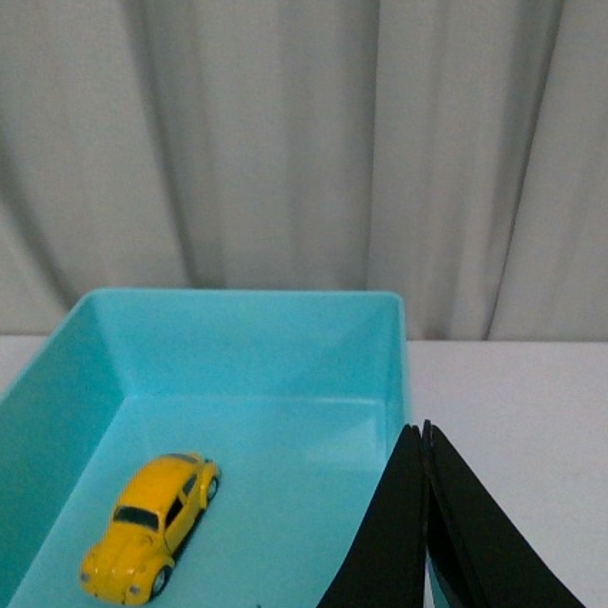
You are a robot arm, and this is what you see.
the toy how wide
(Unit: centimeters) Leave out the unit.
4.5

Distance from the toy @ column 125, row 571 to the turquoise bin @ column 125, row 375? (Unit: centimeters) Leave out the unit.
18.8

